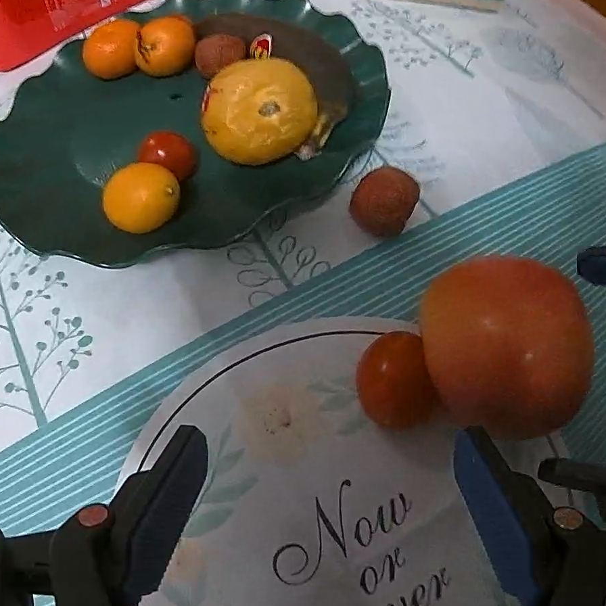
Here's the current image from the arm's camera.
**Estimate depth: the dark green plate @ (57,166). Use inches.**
about 7.4 inches

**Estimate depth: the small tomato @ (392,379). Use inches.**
about 5.4 inches

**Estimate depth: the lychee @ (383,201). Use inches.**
about 6.6 inches

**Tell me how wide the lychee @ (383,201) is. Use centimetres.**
about 2.6 centimetres

